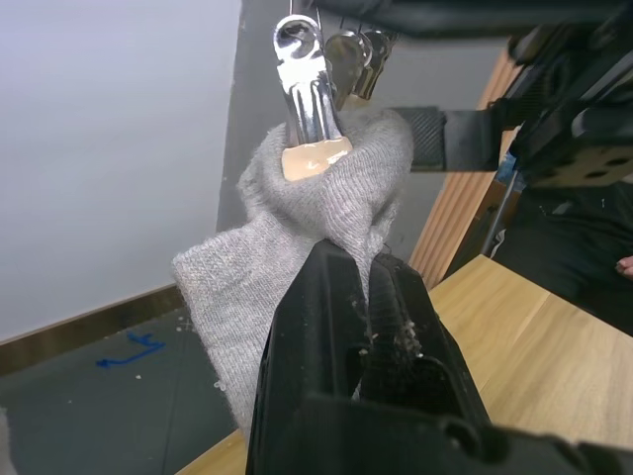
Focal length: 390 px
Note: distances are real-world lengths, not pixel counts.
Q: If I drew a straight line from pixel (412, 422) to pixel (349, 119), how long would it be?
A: 8.5 cm.
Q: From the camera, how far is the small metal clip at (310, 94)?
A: 11.0 cm.
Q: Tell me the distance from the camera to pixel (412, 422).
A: 4.9 cm.
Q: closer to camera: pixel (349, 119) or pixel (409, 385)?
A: Pixel (409, 385).
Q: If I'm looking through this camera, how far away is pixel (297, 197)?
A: 10.4 cm.
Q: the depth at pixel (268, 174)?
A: 11.4 cm.
